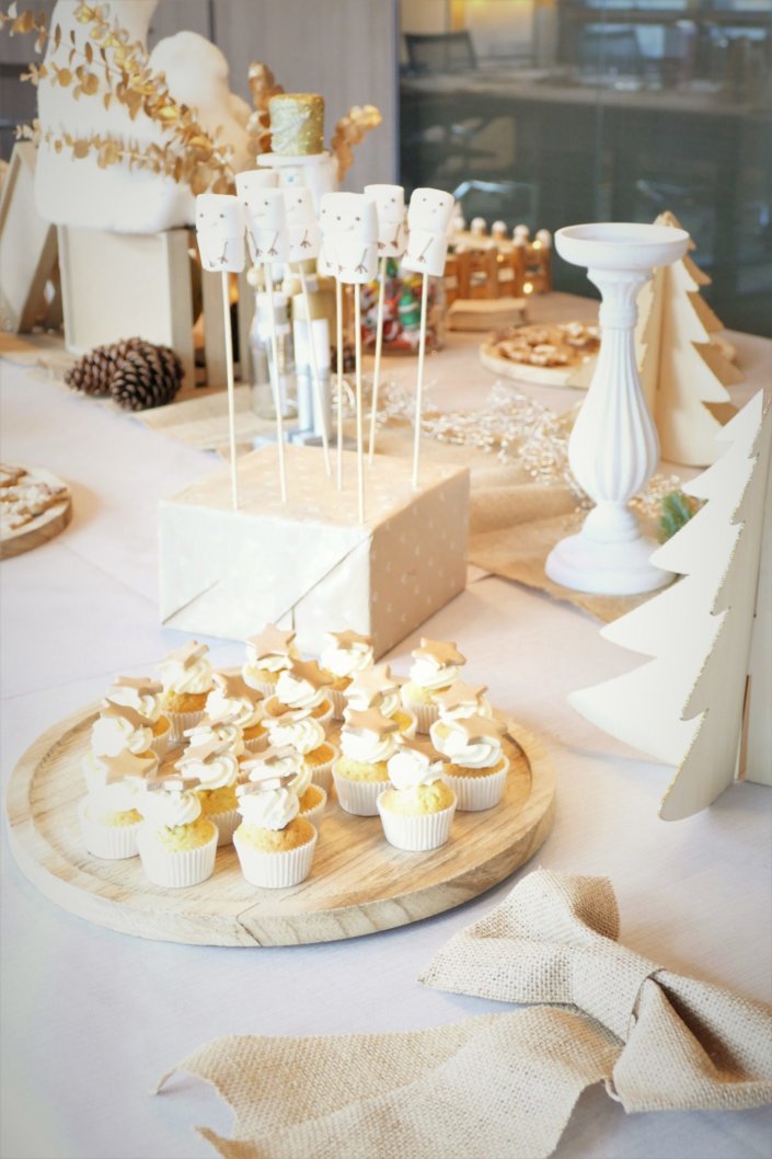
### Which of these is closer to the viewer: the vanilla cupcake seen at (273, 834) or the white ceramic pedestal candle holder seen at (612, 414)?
The vanilla cupcake.

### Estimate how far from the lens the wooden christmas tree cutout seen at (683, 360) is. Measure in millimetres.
1789 millimetres.

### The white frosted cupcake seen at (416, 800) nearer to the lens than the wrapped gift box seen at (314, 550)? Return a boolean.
True

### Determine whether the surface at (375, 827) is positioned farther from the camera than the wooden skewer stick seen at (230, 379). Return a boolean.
False

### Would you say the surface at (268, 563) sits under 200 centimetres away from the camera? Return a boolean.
True

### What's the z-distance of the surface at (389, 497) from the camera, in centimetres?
143.6 centimetres.

